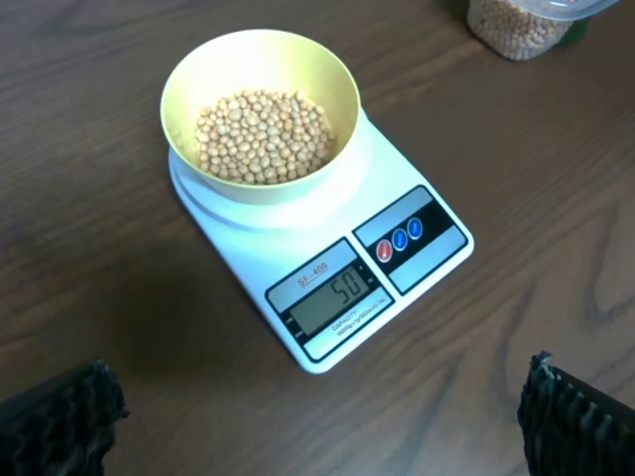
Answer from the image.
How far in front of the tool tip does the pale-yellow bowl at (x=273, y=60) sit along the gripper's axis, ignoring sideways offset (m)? Approximately 0.246 metres
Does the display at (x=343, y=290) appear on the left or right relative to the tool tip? Right
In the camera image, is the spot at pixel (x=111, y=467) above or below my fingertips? Below
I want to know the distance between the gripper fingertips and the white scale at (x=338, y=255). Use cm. Approximately 19.2 centimetres
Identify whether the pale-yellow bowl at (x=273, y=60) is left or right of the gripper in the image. Left
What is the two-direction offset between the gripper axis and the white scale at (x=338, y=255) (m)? Right by 0.009 metres / down by 0.064 metres
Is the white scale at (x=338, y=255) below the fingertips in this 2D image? No
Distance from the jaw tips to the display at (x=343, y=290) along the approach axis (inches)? Approximately 6.5 inches
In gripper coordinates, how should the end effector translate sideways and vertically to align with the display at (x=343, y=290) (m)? Right by 0.012 metres / down by 0.081 metres
